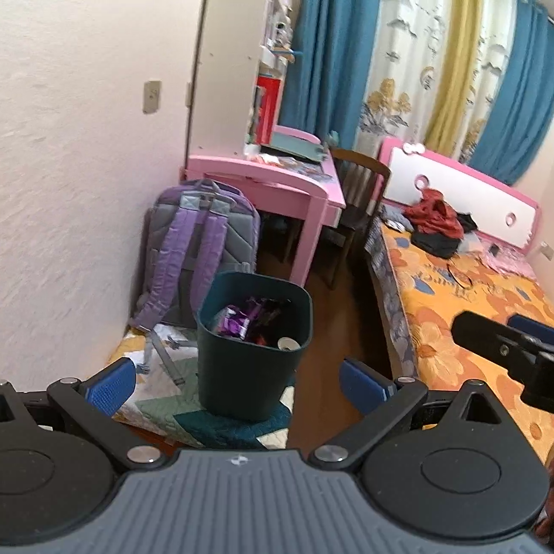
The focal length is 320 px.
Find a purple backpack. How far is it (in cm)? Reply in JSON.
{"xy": [194, 246], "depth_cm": 83.7}
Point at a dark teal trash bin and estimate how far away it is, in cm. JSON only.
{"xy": [254, 345], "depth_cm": 54.3}
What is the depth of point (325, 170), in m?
1.34
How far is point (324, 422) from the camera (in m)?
1.14
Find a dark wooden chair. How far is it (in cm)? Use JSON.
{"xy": [359, 204], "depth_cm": 193.3}
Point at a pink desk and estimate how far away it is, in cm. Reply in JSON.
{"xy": [266, 179], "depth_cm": 99.7}
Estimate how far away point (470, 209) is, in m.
1.75
